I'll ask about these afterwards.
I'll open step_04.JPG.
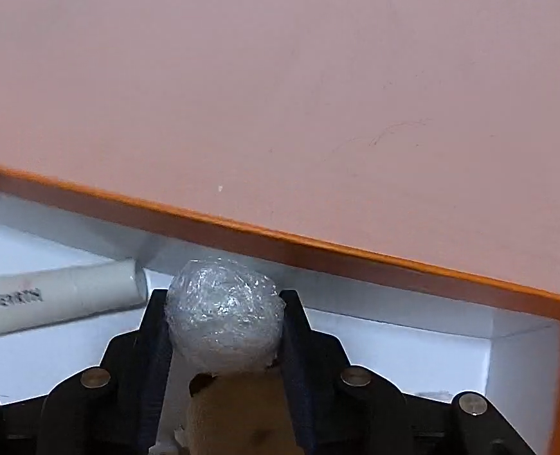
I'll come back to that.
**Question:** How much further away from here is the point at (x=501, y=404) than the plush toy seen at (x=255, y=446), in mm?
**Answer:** 27

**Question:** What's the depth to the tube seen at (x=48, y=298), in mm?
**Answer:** 128

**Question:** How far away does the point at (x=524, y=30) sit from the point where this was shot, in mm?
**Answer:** 244

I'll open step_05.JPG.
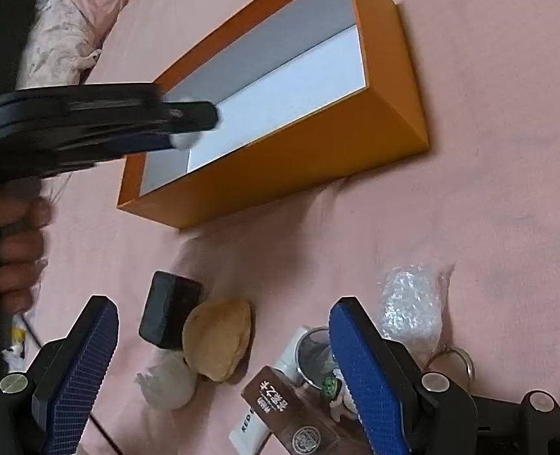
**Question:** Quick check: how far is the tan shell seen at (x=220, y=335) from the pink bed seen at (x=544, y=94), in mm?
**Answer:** 229

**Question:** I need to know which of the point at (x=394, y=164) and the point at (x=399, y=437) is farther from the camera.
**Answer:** point at (x=394, y=164)

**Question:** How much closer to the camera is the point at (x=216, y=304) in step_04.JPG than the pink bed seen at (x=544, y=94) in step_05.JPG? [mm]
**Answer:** 51

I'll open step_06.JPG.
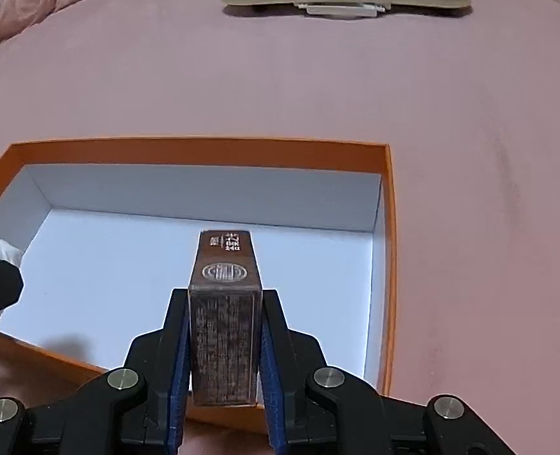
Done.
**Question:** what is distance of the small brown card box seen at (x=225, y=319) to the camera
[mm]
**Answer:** 105

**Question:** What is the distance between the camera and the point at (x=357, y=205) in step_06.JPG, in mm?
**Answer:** 214

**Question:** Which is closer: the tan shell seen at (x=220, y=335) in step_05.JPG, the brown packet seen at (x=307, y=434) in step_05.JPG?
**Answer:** brown packet

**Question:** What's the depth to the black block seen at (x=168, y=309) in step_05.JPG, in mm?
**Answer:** 284

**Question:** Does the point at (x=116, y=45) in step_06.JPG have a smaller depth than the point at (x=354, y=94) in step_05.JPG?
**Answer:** Nope

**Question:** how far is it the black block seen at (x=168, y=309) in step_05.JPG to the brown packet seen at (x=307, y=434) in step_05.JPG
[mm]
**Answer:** 171

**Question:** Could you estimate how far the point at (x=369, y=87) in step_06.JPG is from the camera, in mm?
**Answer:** 337

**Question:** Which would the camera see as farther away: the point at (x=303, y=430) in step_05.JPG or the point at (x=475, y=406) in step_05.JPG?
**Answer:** point at (x=303, y=430) in step_05.JPG

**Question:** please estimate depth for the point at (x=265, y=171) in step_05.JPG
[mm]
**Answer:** 234

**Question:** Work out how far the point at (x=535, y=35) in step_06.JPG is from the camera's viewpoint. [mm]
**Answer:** 403

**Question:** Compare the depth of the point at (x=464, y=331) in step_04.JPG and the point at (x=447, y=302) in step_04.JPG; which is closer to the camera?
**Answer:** point at (x=447, y=302) in step_04.JPG

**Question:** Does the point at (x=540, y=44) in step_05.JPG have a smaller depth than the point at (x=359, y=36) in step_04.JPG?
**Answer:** Yep

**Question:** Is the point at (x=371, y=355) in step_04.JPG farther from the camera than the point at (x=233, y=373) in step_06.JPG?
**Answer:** Yep

